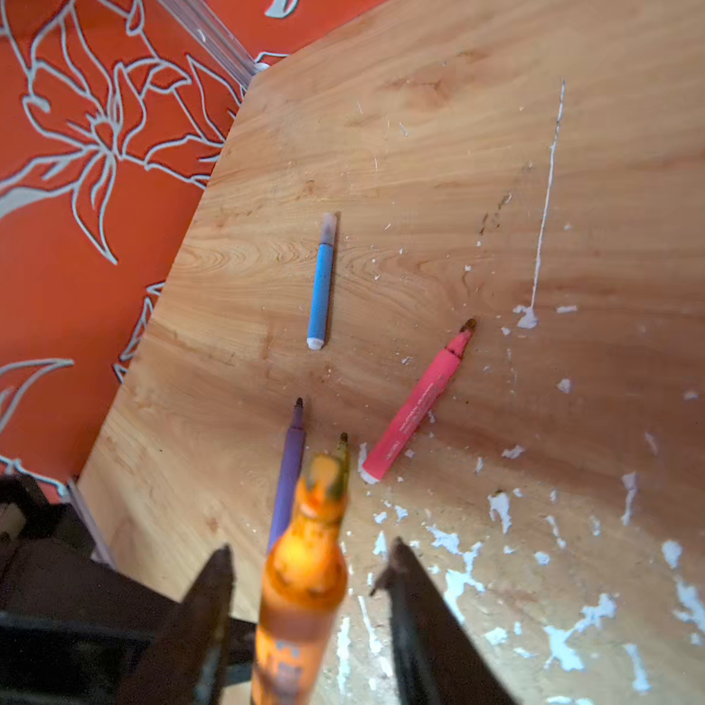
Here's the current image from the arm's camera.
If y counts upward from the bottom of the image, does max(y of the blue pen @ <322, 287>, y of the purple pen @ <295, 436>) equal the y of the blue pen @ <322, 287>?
yes
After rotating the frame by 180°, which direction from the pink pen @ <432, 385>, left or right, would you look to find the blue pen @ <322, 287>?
right
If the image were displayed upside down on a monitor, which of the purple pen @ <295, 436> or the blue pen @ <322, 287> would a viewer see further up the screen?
the purple pen
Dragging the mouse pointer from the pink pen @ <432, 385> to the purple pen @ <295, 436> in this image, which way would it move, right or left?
left
